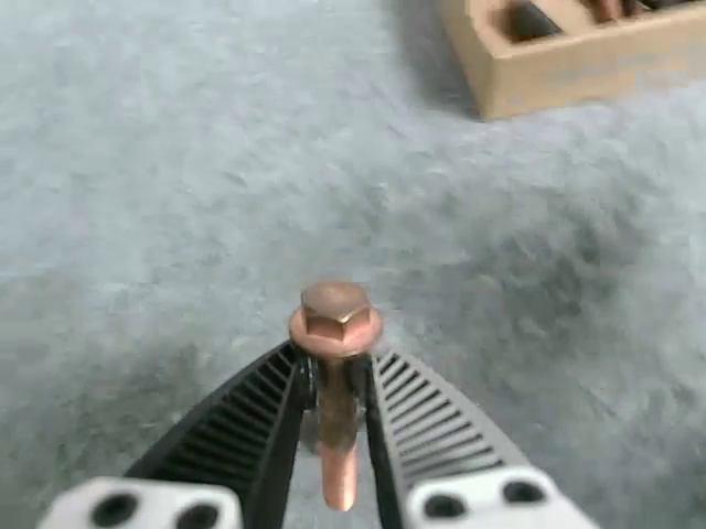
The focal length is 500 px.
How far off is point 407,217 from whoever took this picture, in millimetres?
279 millimetres
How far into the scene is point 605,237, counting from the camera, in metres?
0.258 metres
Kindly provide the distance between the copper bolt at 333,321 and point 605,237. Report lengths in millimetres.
199 millimetres
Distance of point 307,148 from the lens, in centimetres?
30.7 centimetres
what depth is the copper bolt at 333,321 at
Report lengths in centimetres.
11.4 centimetres
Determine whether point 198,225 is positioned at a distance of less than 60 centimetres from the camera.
Yep
